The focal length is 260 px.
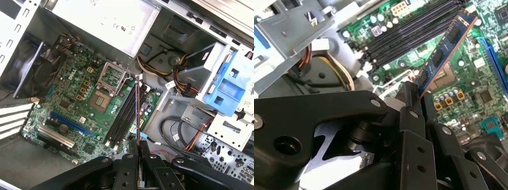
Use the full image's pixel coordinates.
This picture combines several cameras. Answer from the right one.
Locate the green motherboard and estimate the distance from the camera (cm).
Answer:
[502, 36], 32.8 cm

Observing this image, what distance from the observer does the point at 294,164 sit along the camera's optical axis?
68mm

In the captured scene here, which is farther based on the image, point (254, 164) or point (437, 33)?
point (437, 33)

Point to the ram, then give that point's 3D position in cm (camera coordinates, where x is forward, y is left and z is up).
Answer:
(447, 48), at (14.3, -3.8, 2.6)

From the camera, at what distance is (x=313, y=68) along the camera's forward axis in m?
0.386

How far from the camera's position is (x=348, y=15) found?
344 millimetres

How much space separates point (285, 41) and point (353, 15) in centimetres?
13.6

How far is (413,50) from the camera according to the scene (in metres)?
0.349

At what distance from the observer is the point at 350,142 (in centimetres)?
10.5

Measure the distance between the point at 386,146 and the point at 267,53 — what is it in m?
0.152

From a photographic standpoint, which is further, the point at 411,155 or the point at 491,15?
the point at 491,15

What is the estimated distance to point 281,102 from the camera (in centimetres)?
8.6

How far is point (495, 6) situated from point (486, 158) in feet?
0.876

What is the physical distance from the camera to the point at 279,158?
0.067m

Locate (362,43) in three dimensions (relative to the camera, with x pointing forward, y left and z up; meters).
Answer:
(0.353, 0.024, 0.070)

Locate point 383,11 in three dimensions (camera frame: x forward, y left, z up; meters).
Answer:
(0.330, -0.004, 0.105)

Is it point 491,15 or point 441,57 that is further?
point 491,15

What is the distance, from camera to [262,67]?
0.720 feet

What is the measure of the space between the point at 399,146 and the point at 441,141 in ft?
0.093
